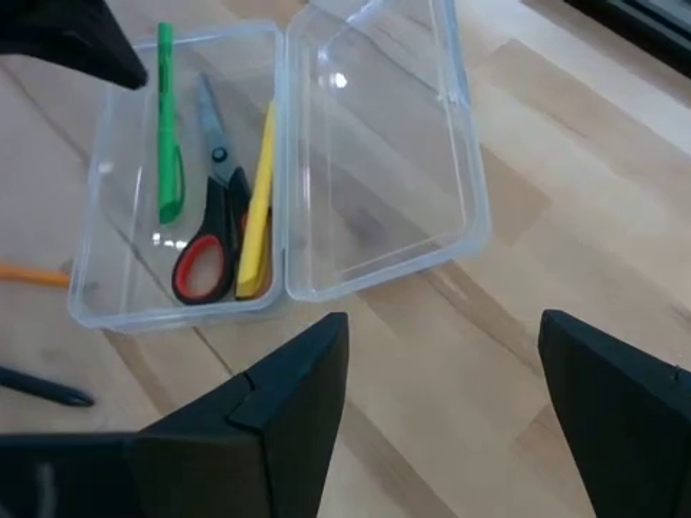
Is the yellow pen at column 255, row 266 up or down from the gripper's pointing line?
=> down
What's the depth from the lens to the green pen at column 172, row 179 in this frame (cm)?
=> ~32.4 centimetres
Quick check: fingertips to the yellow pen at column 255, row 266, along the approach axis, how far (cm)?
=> ~17.3 centimetres
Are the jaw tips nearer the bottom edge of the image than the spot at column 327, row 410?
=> nope
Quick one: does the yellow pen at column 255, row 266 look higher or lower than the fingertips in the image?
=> higher
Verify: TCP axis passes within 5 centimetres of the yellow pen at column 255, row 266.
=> nope
